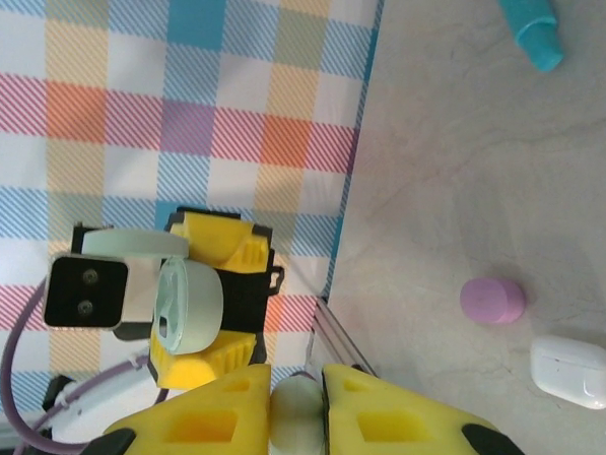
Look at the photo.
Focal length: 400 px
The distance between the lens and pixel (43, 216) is 656mm.
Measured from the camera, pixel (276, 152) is 735mm away.
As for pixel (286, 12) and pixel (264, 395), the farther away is pixel (286, 12).
